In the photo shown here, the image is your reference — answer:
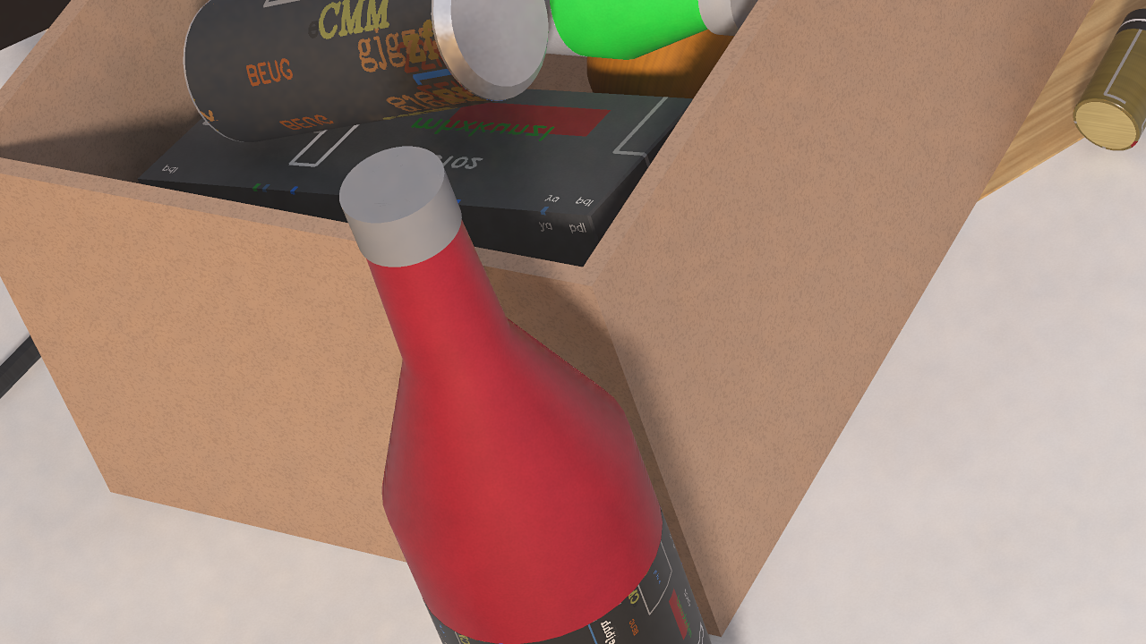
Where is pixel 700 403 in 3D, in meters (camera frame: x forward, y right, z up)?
(1.313, 0.042, -0.027)

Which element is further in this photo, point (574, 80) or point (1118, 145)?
point (574, 80)

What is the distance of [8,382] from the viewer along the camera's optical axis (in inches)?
60.44

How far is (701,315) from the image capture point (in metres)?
1.303

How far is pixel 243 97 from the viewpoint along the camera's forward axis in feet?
4.515

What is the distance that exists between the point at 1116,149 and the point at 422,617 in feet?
1.016

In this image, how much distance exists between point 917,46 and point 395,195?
363mm

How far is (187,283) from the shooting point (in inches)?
53.19

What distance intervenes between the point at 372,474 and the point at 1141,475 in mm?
263

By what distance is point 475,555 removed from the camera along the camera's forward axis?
1146 mm

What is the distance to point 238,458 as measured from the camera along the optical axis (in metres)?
1.421

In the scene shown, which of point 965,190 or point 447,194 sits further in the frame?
point 965,190

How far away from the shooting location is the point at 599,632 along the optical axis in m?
1.173

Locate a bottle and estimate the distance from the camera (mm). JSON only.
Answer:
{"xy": [504, 446], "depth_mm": 1134}

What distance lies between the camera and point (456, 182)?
53.18 inches

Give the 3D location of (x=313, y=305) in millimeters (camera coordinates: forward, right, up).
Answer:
(1323, -85, 5)

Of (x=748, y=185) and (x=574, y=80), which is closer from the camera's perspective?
(x=748, y=185)

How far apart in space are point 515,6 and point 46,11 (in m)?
1.814
